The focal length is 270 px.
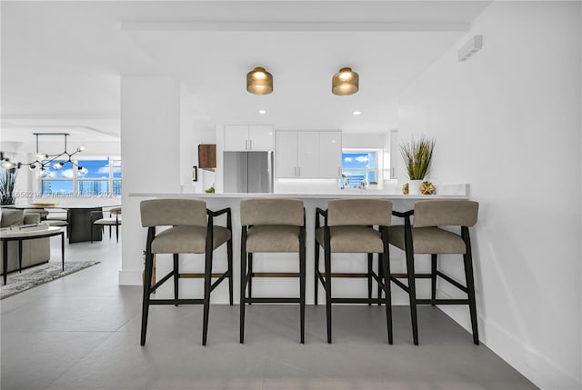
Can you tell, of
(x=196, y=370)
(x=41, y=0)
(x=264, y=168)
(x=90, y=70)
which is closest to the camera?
(x=196, y=370)

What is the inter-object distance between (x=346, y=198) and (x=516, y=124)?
111cm

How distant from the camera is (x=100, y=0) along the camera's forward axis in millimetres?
1917

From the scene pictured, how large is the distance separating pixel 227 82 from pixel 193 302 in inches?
95.4

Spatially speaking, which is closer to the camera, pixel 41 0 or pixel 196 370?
pixel 196 370

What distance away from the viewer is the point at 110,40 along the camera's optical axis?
2.40 meters

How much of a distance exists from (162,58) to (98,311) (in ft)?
7.80

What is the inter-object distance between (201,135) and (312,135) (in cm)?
241

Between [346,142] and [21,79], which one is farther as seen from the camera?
[346,142]

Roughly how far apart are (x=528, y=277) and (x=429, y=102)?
1845 mm

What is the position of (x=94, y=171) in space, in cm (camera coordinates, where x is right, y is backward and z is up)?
(-579, -804, 69)

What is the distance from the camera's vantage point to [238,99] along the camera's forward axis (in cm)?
378

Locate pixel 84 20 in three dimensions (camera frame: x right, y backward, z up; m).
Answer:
(-1.61, -2.13, 1.36)

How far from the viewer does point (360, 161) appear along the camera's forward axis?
6379 mm

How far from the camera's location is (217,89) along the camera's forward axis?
3400mm

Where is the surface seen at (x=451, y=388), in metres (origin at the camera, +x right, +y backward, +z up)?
(0.86, -1.46, -1.04)

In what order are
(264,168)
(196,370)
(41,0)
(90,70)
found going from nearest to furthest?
(196,370) → (41,0) → (90,70) → (264,168)

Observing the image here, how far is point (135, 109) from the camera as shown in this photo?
3102 millimetres

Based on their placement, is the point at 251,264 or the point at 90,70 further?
the point at 90,70

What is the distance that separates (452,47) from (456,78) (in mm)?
307

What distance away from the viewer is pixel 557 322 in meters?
1.42

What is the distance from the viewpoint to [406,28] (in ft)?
7.08

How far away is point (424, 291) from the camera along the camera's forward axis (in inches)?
97.9
